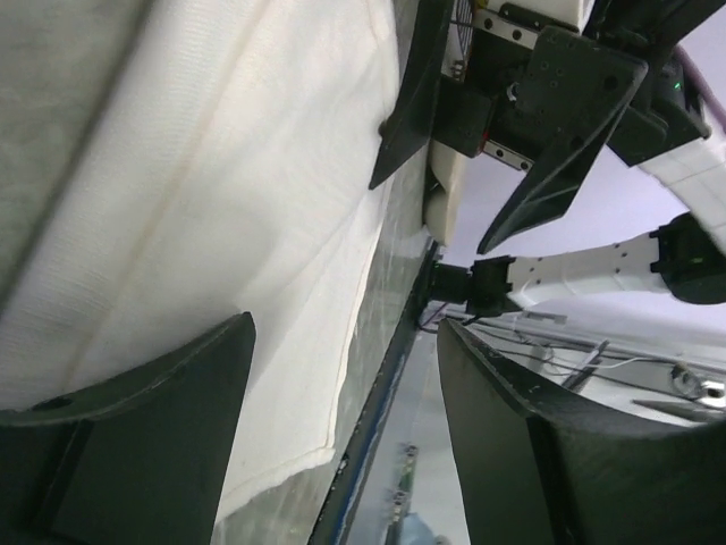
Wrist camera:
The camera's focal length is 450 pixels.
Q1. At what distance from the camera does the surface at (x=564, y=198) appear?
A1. Looks like 28.6 centimetres.

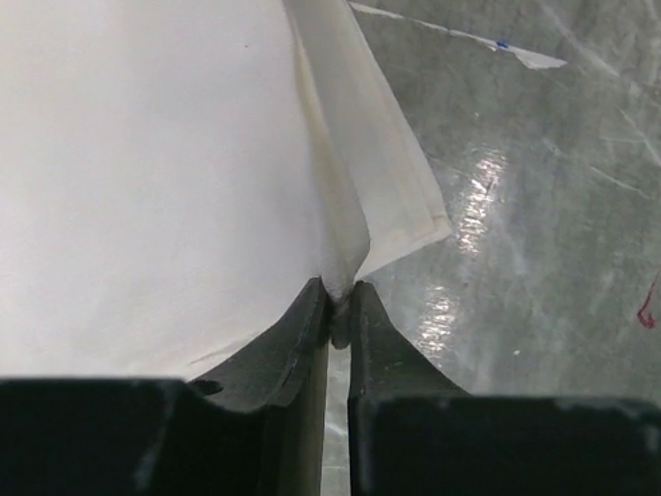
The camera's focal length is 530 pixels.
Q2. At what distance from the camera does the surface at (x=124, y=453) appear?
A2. Looks like 3.3 centimetres.

